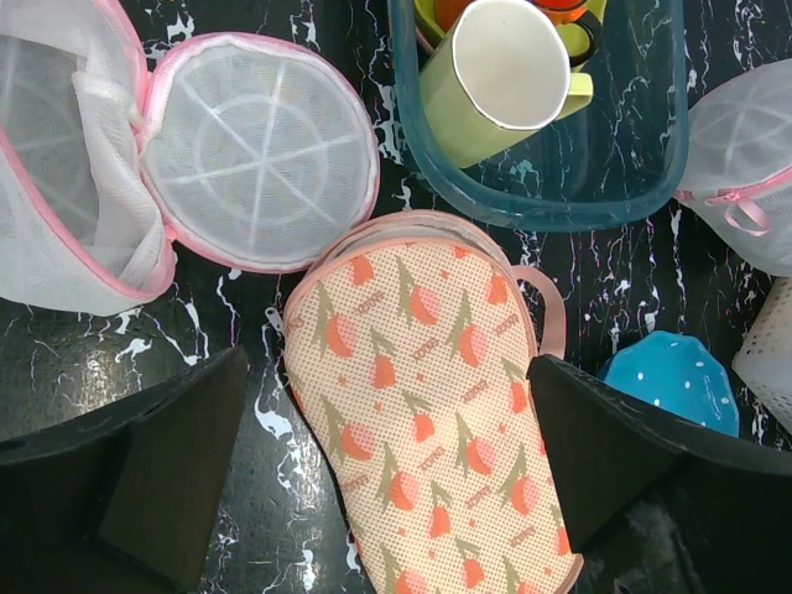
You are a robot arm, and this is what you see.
Which border of the frame, right or left, lies nearest the laundry bag at (235, 154)?
=> Left.
If a hand at the photo's centre reaches for the laundry bag at (235, 154), does it go left or right?
=> Left.
